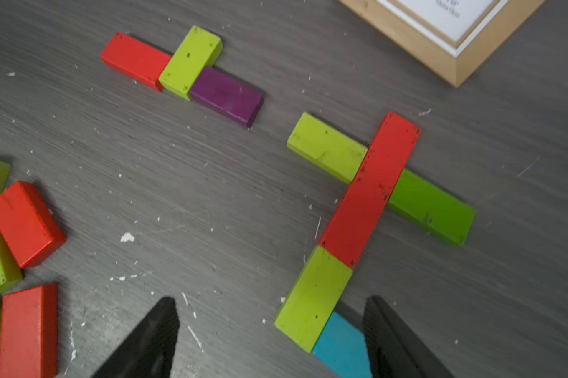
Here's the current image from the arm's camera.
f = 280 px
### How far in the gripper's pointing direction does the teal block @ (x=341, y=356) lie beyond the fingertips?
Still 4.8cm.

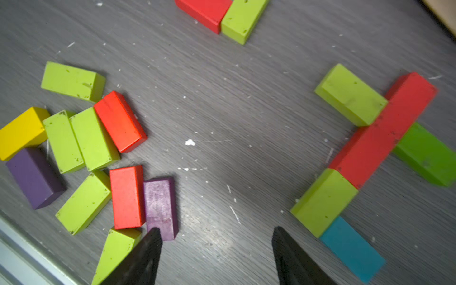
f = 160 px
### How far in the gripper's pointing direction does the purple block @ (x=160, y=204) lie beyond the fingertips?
Still 5.7cm.

